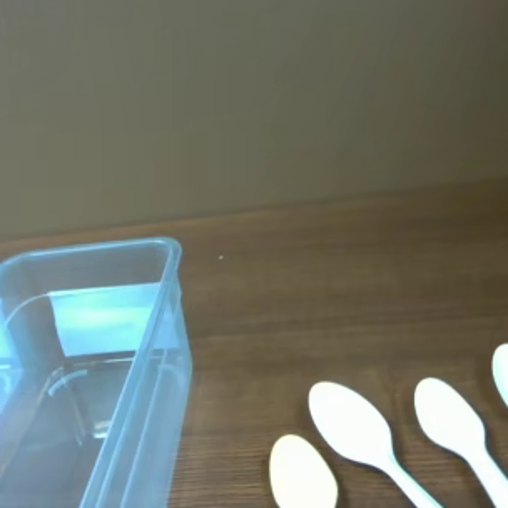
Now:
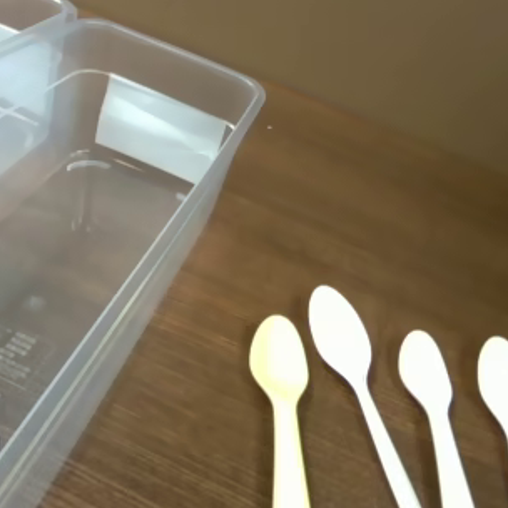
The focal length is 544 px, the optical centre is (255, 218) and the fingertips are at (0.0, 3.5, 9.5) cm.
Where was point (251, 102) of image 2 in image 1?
[169, 256]
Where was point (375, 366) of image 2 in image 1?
[399, 437]
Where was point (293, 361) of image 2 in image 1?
[316, 475]
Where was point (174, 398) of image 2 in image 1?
out of view
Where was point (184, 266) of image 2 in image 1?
[184, 432]
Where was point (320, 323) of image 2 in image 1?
[323, 422]
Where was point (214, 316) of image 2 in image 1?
[228, 467]
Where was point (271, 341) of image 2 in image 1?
[286, 465]
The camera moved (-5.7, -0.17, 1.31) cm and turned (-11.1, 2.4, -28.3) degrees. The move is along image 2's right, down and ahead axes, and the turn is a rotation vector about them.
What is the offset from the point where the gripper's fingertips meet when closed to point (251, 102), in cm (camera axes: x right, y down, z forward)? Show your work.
Match in image 1: (169, 256)
Lens distortion: small
Corrected for the turn = (169, 256) rotated by (11.1, -2.4, 28.3) degrees = (163, 102)
Disparity in x = 163 - 251 = -88 px
Pixels from centre = 163 - 255 = -92 px
Depth = (focal length × move right - pixels from centre × move ahead) / disparity = (544 × (-5.7) - (-92) × 1.31) / (-88) = (-3100.8 - (-120.52)) / (-88) = -2980.28 / (-88) = 33.9 cm
Right of the camera = (x - centre x) × depth / focal length = (251 - 255) × 33.9 / 544 = -0.2 cm
Down from the camera = (y - centre y) × depth / focal length = (102 - 218) × 33.9 / 544 = -7.2 cm
Offset = (right, down, depth) - fingertips = (-0.2, -7.2, 33.9) - (0.0, 3.5, 9.5) = (-0.2, -10.7, 24.4) cm
Between the fingers? no
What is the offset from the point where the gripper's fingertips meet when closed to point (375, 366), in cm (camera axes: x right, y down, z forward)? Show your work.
Match in image 1: (399, 437)
Lens distortion: small
Corrected for the turn = (399, 437) rotated by (11.1, -2.4, 28.3) degrees = (280, 358)
Disparity in x = 280 - 375 = -95 px
Pixels from centre = 280 - 255 = 25 px
Depth = (focal length × move right - pixels from centre × move ahead) / disparity = (544 × (-5.7) - 25 × 1.31) / (-95) = (-3100.8 - 32.75) / (-95) = -3133.55 / (-95) = 33.0 cm
Right of the camera = (x - centre x) × depth / focal length = (375 - 255) × 33.0 / 544 = 7.3 cm
Down from the camera = (y - centre y) × depth / focal length = (366 - 218) × 33.0 / 544 = 9.0 cm
Offset = (right, down, depth) - fingertips = (7.3, 9.0, 33.0) - (0.0, 3.5, 9.5) = (7.3, 5.5, 23.5) cm
Between the fingers? no
